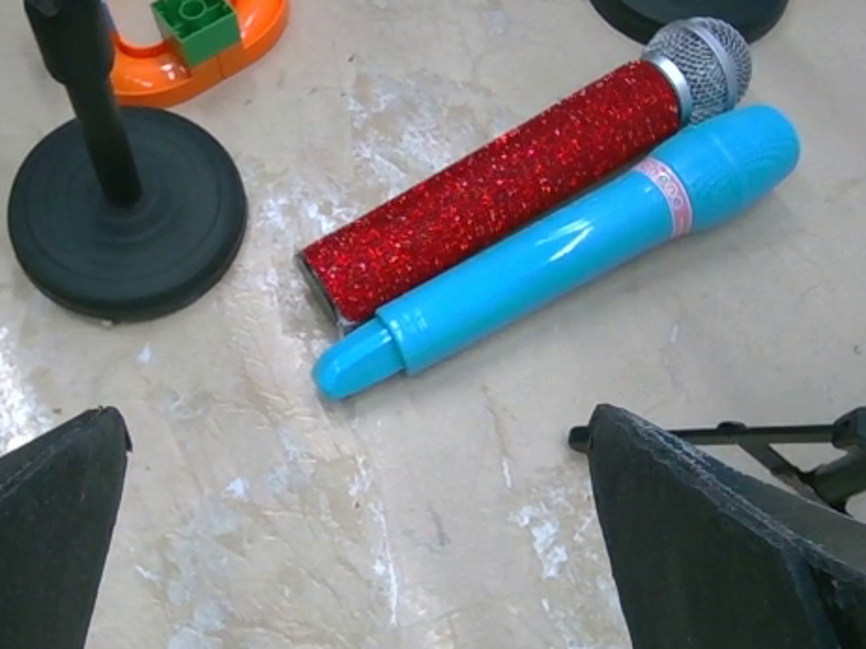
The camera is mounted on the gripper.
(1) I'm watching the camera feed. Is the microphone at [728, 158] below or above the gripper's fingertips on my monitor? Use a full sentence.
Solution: In the camera image, the microphone at [728, 158] is above the gripper's fingertips.
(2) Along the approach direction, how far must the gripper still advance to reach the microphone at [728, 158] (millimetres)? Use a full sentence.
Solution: Moving straight along its axis, the tool tip reaches the level of the microphone at [728, 158] after 208 mm.
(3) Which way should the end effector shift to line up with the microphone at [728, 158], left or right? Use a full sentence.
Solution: The lateral correction needed for the microphone at [728, 158] is to the right.
